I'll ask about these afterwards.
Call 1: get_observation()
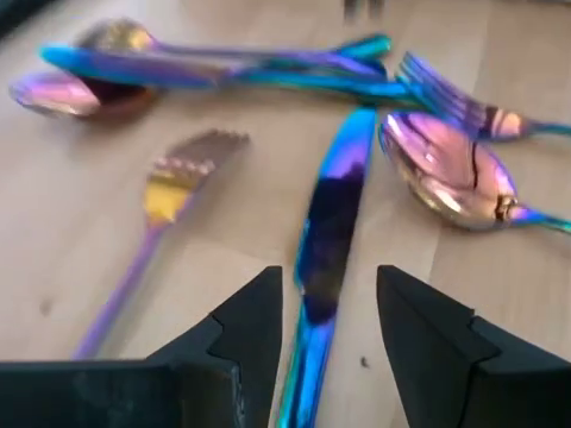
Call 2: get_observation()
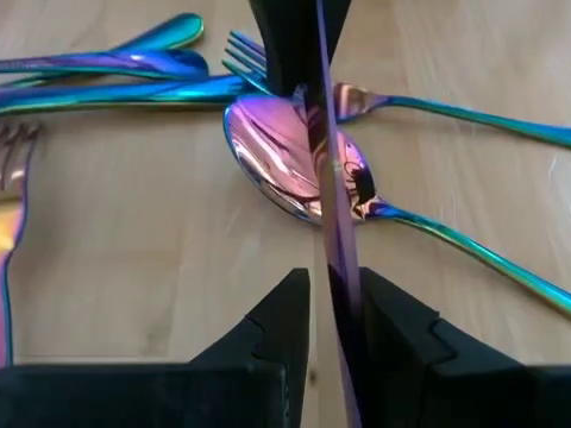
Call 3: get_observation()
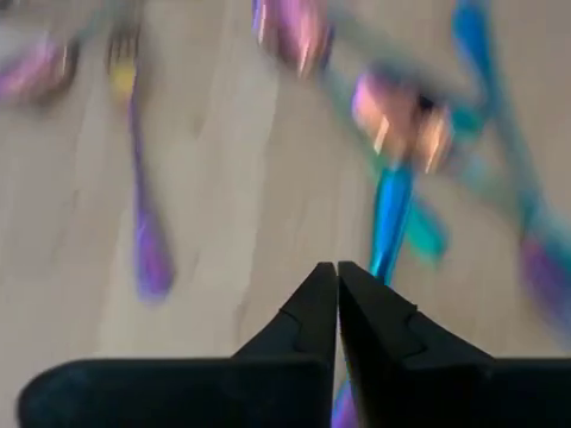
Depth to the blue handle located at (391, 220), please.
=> around 21.5 cm
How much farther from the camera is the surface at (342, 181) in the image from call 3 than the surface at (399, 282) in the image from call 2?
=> 9.2 cm
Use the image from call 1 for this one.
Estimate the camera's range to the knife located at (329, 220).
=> around 15.0 cm
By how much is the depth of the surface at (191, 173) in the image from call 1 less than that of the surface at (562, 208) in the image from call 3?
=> 2.7 cm
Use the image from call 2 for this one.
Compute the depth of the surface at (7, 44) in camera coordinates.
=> around 17.3 cm
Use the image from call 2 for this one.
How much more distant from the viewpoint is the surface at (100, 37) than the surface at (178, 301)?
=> around 5.3 cm
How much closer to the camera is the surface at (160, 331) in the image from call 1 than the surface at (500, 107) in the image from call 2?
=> 3.7 cm
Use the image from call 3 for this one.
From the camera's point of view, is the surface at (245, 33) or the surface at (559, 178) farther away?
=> the surface at (245, 33)
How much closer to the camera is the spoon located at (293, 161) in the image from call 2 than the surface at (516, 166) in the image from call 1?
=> 3.5 cm
